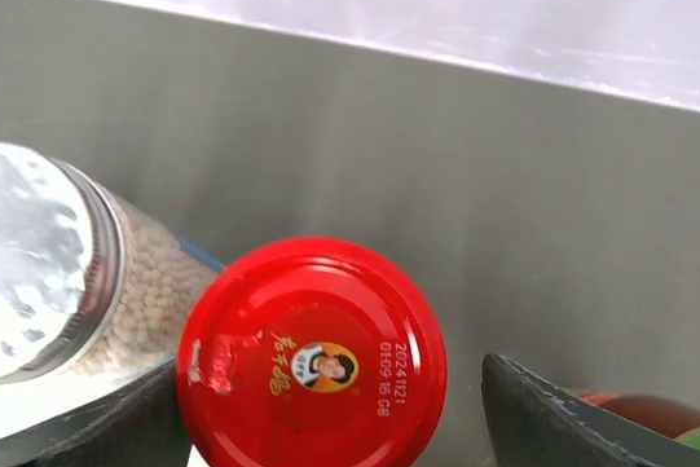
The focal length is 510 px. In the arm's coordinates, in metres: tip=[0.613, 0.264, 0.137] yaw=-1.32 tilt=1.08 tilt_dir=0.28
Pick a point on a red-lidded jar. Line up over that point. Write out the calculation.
Red-lidded jar: pixel (312, 360)
Where the gripper would land: (341, 365)
Offset right in the picture ≈ -0.005 m
Offset up in the picture ≈ -0.001 m
Picture right, in the arm's axes = (cos(yaw), sin(yaw)) = (cos(-1.32), sin(-1.32)) = (0.248, -0.969)
Picture up, in the arm's axes = (-sin(yaw), cos(yaw)) = (0.969, 0.248)
Move = offset right · picture right + offset up · picture up = -0.005 · (0.248, -0.969) + (-0.001) · (0.969, 0.248) = (-0.002, 0.005) m
New position = tip + move = (0.613, 0.264) + (-0.002, 0.005) = (0.611, 0.269) m
Distance to move = √((-0.002)² + 0.005²) = 0.005 m
Already lined up (within 0.02 m)? 0.005 < 0.02, so yes
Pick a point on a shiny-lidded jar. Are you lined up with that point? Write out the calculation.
Shiny-lidded jar: pixel (65, 282)
Where the gripper would land: (341, 365)
Offset right in the picture ≈ -0.059 m
Offset up in the picture ≈ 0.015 m
Picture right, in the arm's axes = (cos(yaw), sin(yaw)) = (cos(-1.32), sin(-1.32)) = (0.248, -0.969)
Picture up, in the arm's axes = (-sin(yaw), cos(yaw)) = (0.969, 0.248)
Move = offset right · picture right + offset up · picture up = -0.059 · (0.248, -0.969) + 0.015 · (0.969, 0.248) = (0.000, 0.061) m
New position = tip + move = (0.613, 0.264) + (0.000, 0.061) = (0.613, 0.325) m
Distance to move = √(0.000² + 0.061²) = 0.061 m
Lined up (within 0.02 m)? 0.061 ≥ 0.02, so no
